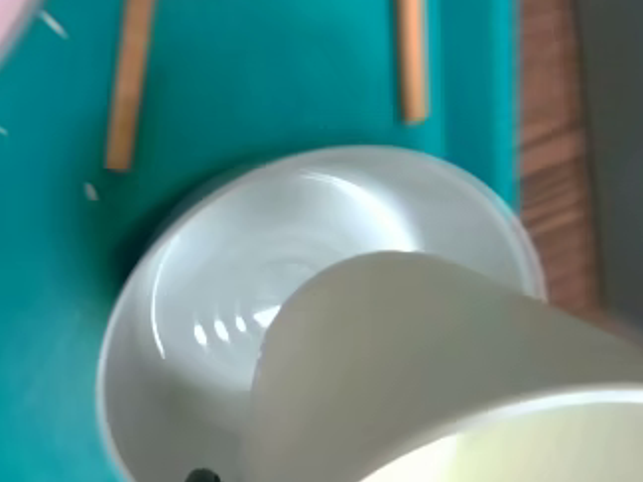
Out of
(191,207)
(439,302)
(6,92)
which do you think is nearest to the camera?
(439,302)

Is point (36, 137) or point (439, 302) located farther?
point (36, 137)

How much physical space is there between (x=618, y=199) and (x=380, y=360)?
0.161 metres

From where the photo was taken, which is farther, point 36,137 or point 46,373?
point 46,373

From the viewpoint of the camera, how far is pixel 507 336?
8.9cm

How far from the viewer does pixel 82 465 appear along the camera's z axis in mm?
205

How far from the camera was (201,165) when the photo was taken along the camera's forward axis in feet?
0.603

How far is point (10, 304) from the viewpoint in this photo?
179mm

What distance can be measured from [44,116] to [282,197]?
0.227 ft

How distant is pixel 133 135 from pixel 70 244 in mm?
37

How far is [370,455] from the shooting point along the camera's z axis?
7.0cm

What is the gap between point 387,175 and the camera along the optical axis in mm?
193

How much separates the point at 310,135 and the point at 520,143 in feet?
0.229

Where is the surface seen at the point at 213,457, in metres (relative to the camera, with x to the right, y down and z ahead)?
(-0.034, 0.068, 0.196)

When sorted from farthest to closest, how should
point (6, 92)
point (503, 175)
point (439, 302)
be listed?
point (503, 175), point (6, 92), point (439, 302)

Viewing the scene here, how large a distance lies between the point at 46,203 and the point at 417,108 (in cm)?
11.1

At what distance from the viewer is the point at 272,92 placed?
0.184 metres

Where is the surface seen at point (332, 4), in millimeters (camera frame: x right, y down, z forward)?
(2, -64, 181)

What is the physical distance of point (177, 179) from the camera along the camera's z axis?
18.3 centimetres

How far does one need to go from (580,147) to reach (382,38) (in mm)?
82

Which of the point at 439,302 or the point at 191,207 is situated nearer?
the point at 439,302

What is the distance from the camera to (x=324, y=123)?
192mm

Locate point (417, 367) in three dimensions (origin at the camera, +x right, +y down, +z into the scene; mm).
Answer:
(12, 16, 85)
